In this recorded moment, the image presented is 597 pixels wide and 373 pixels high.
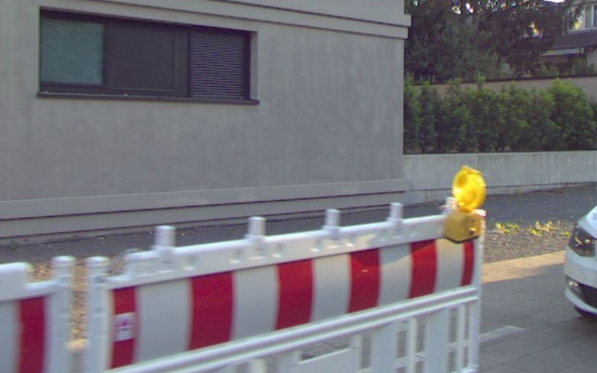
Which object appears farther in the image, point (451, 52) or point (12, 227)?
point (451, 52)

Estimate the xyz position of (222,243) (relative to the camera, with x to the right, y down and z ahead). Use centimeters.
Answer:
(-95, 68, 955)

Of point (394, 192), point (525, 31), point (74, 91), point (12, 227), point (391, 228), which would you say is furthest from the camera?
point (525, 31)

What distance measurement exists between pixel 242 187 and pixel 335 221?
1.50m

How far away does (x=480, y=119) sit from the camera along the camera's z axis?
16.0 metres

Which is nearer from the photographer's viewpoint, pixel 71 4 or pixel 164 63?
pixel 71 4

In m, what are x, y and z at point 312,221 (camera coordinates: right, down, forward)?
(0.20, 0.49, 11.63)

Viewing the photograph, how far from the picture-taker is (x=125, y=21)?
10098mm

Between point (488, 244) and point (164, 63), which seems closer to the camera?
point (488, 244)

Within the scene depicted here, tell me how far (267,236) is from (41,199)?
289 centimetres

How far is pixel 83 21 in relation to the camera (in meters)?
9.77

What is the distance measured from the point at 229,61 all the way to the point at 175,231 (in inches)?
103

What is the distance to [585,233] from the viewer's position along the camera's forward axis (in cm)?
596

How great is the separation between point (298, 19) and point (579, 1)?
3035 cm

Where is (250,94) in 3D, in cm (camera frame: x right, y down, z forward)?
(-74, -134, 1152)

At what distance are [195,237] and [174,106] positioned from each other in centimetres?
181

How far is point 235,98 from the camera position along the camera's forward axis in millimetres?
11124

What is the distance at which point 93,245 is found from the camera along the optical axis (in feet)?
30.2

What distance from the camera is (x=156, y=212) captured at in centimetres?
1037

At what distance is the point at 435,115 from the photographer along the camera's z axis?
15.2 m

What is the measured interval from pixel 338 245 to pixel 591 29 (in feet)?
118

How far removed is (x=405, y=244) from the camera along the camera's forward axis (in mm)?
9527

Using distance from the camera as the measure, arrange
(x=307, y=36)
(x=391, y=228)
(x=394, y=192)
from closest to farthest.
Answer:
(x=391, y=228) → (x=307, y=36) → (x=394, y=192)
